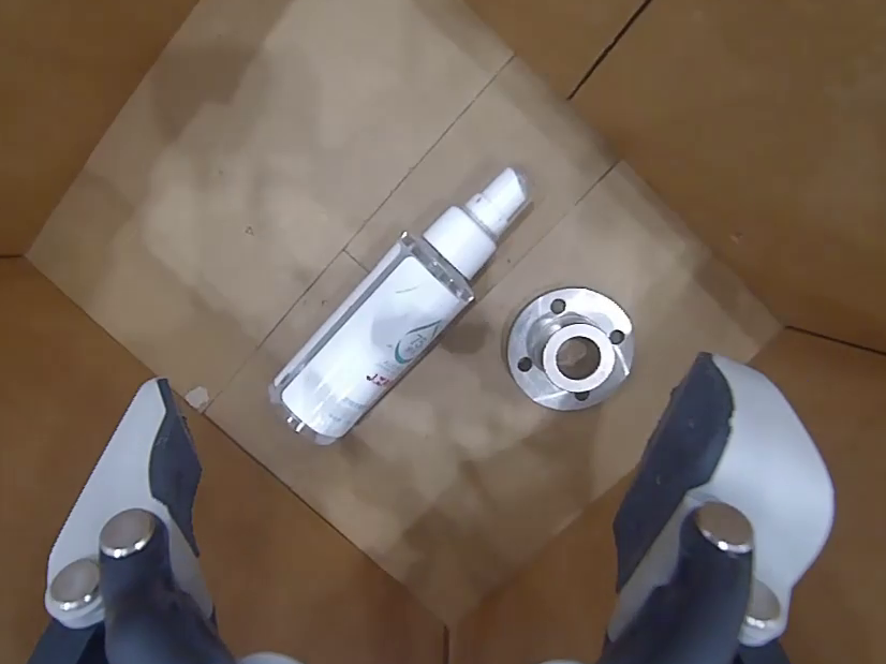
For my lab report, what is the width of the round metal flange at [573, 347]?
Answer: Maybe 5.7 centimetres.
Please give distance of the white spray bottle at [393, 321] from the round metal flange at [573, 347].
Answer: 8.2 centimetres or so.
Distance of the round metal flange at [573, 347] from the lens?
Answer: Somewhere near 22.7 centimetres.
